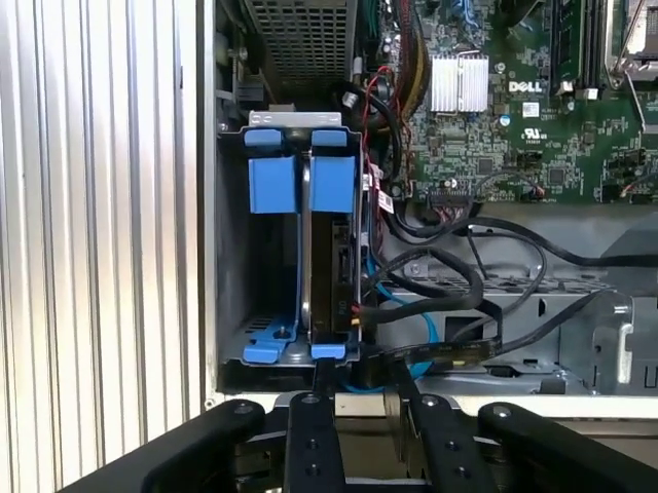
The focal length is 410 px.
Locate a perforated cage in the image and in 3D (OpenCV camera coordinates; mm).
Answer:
(303,37), at (-13, -117, 220)

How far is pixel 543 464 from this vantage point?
0.300ft

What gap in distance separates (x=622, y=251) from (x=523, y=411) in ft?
0.765

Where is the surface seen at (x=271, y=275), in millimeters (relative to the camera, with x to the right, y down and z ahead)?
(-46, 19, 332)

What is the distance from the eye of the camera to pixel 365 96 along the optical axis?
227mm

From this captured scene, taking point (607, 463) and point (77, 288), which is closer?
point (607, 463)

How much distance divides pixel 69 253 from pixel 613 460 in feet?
1.287

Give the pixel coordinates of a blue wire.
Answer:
(432,331)

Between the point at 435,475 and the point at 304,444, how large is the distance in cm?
2.9

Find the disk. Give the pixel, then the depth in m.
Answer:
(331, 258), 0.201 m

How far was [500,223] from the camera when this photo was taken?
33.0 cm

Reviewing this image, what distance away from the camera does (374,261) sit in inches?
9.98

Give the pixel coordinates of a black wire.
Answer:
(452, 298)

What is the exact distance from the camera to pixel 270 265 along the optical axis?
329mm

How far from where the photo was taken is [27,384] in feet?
1.163

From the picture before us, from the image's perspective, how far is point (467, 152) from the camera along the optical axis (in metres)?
0.325

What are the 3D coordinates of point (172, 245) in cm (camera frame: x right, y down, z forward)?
(-13.4, -0.5, 35.1)

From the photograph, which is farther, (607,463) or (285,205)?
(285,205)

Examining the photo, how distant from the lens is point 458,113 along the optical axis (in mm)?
323

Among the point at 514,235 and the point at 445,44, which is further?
the point at 514,235

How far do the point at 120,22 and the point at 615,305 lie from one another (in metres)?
0.414
